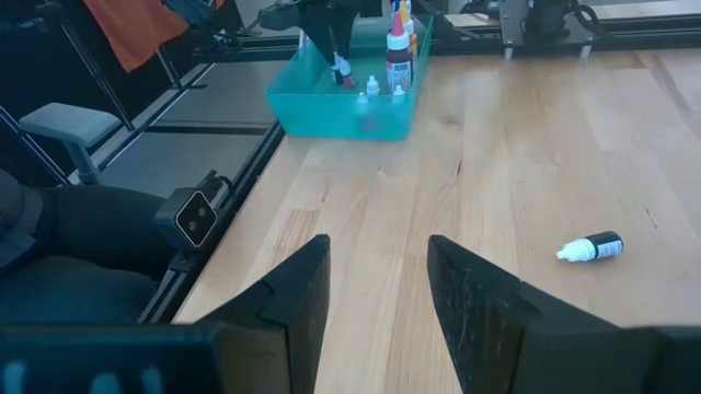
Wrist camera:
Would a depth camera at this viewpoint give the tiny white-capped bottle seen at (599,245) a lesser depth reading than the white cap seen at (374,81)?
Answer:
Yes
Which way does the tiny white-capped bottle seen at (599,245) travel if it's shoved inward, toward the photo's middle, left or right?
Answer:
Left
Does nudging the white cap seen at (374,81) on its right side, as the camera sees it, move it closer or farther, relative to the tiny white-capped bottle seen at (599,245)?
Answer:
Farther
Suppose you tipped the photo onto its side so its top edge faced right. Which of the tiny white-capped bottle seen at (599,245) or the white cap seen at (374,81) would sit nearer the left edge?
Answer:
The tiny white-capped bottle
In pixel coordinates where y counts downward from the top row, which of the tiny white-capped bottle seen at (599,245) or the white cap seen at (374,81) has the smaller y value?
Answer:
The white cap
